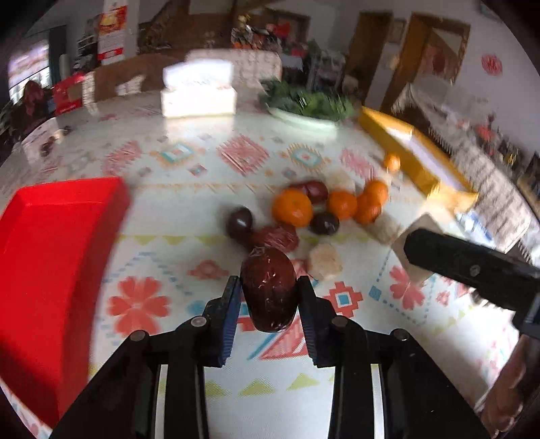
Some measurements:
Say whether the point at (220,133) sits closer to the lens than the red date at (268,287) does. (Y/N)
N.

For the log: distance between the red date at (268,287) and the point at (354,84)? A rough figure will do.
Approximately 3874 millimetres.

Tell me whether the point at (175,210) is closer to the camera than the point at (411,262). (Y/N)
N.

